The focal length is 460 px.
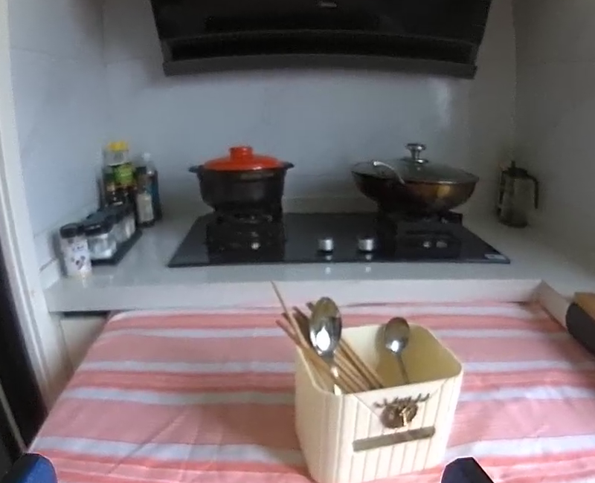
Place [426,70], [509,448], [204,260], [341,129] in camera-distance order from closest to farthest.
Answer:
[509,448], [204,260], [426,70], [341,129]

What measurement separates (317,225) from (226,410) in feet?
2.352

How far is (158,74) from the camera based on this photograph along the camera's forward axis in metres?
1.265

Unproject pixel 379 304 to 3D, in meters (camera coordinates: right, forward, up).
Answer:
(0.159, 0.870, -0.117)

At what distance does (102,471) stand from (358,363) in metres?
0.321

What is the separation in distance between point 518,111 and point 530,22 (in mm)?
301

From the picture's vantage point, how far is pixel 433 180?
39.63 inches

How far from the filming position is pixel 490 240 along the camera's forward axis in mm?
1136

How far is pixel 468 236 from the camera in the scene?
1145mm

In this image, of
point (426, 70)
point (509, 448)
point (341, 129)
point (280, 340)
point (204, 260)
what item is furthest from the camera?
point (341, 129)

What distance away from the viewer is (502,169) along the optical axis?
138.4 centimetres

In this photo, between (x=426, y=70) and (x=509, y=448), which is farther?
(x=426, y=70)

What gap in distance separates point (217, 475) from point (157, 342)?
12.83 inches

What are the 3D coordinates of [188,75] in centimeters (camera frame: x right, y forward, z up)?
(-30.4, 127.3, 50.1)

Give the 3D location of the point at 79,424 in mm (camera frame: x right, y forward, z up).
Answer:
(-283, 513, -231)

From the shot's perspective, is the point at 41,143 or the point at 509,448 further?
the point at 41,143

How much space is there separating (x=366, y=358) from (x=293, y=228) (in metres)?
0.685

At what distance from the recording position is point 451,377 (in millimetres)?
454

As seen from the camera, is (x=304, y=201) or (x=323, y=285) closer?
(x=323, y=285)

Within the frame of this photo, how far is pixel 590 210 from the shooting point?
0.990 m

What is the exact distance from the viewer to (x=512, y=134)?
1359 millimetres

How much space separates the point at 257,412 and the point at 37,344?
52.2 centimetres

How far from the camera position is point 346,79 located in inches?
51.39
